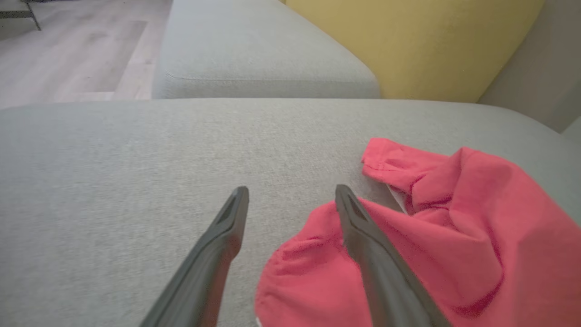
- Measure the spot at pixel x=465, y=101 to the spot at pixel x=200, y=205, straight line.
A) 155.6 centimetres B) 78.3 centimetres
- B) 78.3 centimetres
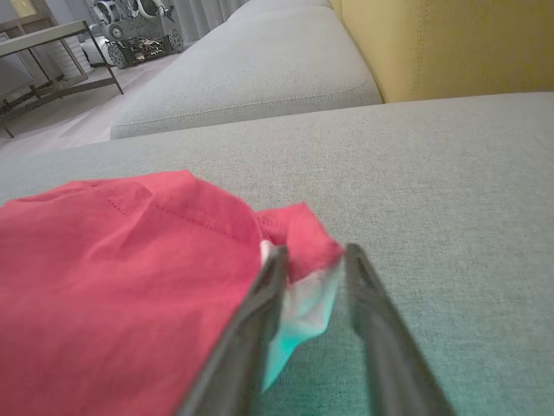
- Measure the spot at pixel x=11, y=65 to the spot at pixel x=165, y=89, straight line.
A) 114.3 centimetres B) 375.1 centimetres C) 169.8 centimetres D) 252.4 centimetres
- D) 252.4 centimetres
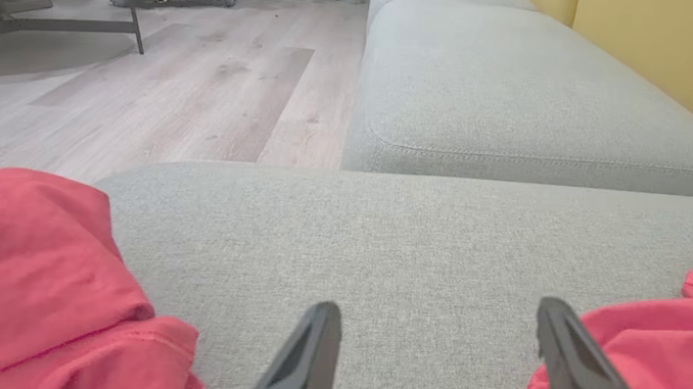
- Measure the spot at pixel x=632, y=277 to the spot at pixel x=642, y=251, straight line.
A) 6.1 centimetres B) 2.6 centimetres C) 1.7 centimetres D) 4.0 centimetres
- D) 4.0 centimetres
